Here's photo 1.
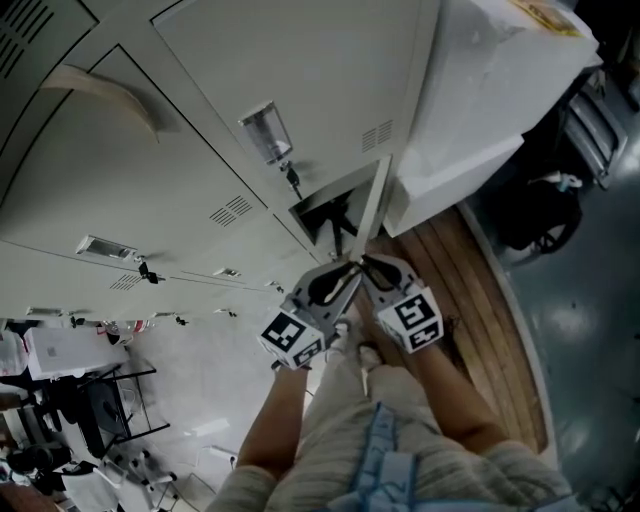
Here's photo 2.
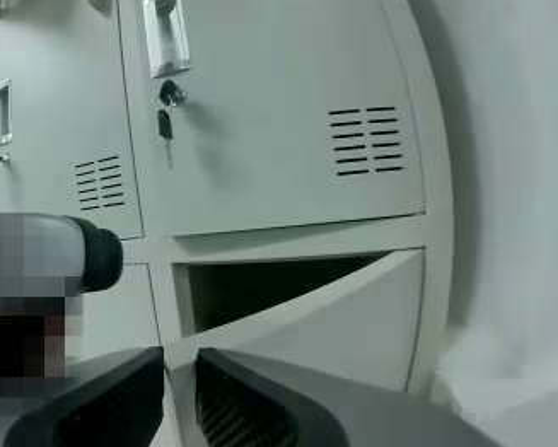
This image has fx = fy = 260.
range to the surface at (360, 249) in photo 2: 262 mm
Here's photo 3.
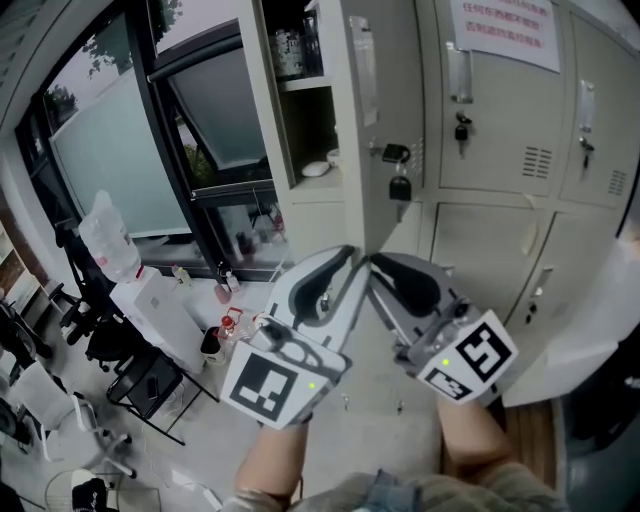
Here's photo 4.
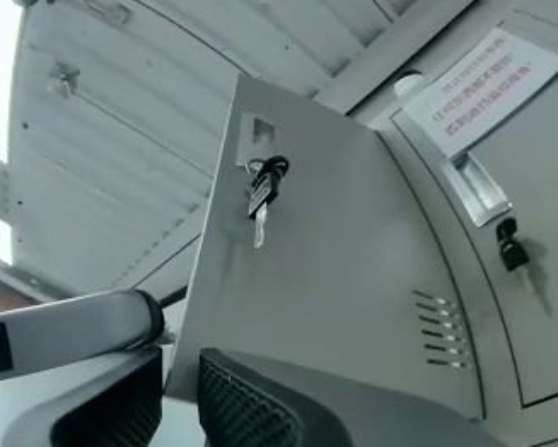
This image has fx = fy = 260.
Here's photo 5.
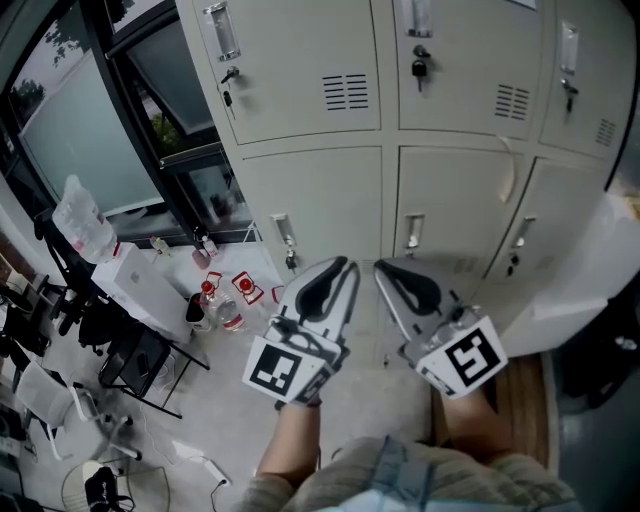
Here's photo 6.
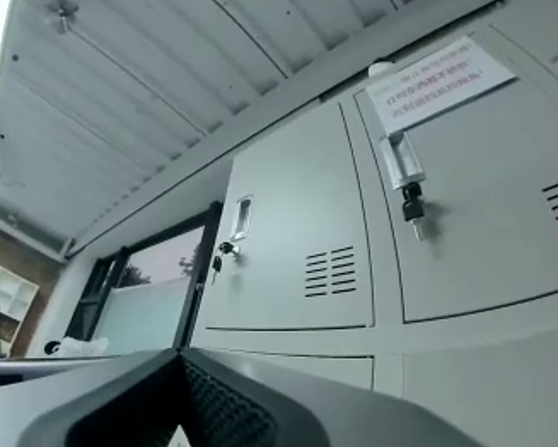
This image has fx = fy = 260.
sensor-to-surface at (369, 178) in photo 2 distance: 250 mm
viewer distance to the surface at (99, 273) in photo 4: 2821 mm
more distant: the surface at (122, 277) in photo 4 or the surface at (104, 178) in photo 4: The surface at (122, 277) in photo 4
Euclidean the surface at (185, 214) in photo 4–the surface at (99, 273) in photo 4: 1870 mm
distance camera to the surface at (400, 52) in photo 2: 238 mm
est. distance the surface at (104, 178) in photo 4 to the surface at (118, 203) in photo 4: 297 mm
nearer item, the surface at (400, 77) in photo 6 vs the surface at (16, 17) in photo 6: The surface at (400, 77) in photo 6
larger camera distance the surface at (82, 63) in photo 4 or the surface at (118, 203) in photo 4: The surface at (118, 203) in photo 4
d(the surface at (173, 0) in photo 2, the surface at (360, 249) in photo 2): 325 mm
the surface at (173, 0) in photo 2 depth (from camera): 213 mm
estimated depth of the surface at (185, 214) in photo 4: 2107 mm
